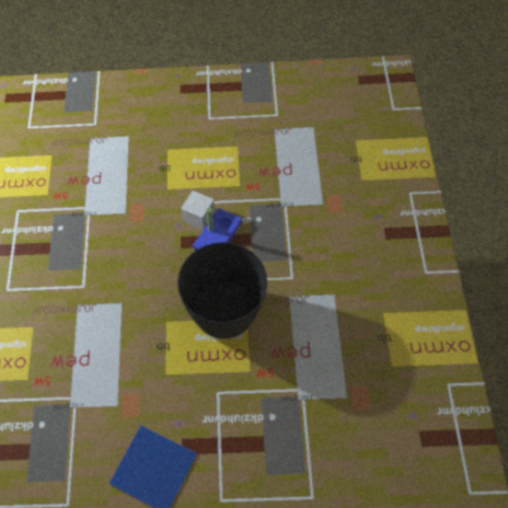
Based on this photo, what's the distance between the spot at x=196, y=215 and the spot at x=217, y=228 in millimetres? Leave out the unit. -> 42
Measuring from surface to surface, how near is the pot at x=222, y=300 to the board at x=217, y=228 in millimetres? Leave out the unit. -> 36
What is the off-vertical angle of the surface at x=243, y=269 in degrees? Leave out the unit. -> 10
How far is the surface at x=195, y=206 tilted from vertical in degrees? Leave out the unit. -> 89
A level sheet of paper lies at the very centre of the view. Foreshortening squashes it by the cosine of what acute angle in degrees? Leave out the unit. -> 29
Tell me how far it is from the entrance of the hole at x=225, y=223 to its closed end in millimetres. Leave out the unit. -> 8
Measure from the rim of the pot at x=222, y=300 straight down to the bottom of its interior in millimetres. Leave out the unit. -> 98
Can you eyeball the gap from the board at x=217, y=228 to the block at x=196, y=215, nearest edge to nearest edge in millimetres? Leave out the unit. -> 6
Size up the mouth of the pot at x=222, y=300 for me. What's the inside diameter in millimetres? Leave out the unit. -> 127
